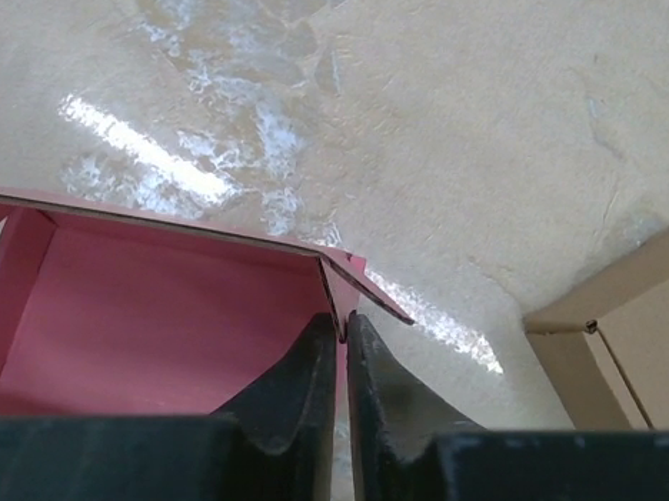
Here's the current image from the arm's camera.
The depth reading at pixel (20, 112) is 9.2 in.
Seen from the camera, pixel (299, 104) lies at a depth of 9.4 in.
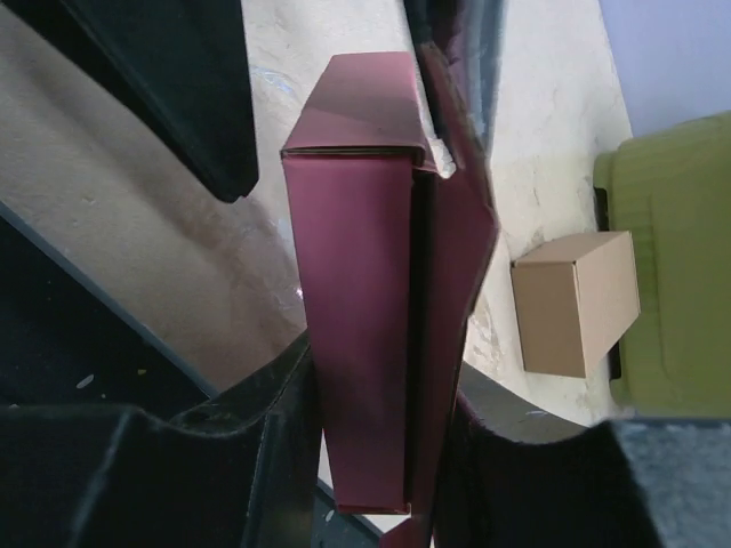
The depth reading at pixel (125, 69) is 3.6 in.
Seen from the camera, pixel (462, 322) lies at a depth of 2.8 in.
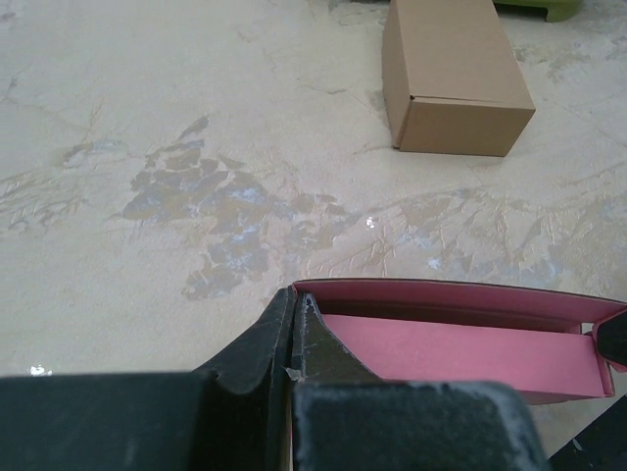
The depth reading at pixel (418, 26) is 12.9 in.
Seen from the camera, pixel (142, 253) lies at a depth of 10.2 in.
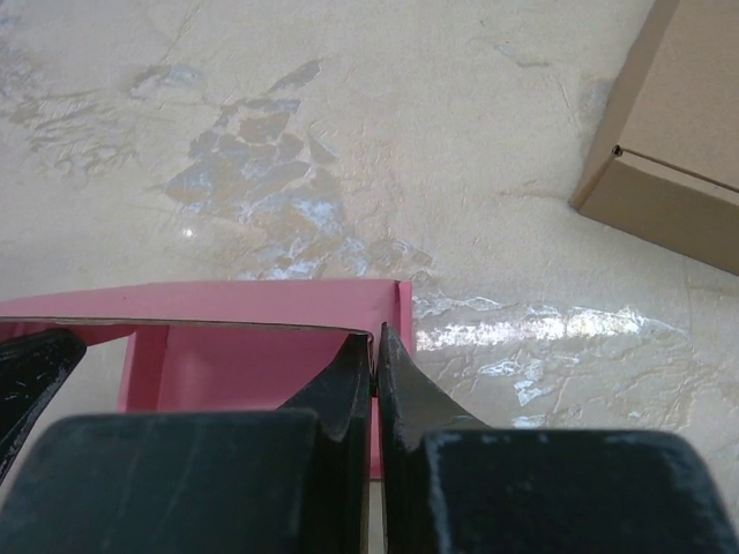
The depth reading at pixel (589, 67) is 9.6 in.
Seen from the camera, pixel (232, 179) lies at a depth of 9.9 in.
